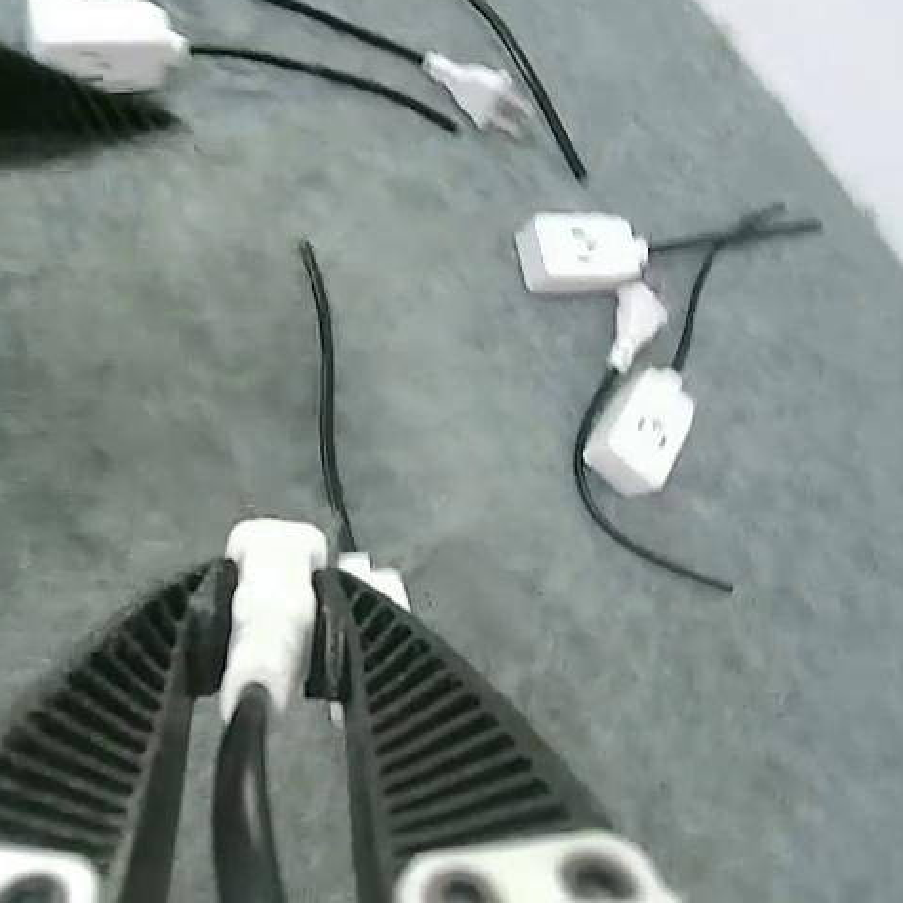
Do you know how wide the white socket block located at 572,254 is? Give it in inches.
My estimate is 1.3 inches.
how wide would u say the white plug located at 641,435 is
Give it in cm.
That'd be about 3.4 centimetres.
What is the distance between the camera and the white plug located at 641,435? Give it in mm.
The camera is 350 millimetres from the white plug located at 641,435.
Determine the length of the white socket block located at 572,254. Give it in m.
My estimate is 0.058 metres.
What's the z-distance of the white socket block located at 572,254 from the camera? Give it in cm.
That's 36.8 centimetres.
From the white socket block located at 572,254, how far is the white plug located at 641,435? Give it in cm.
I'd say 8.3 centimetres.
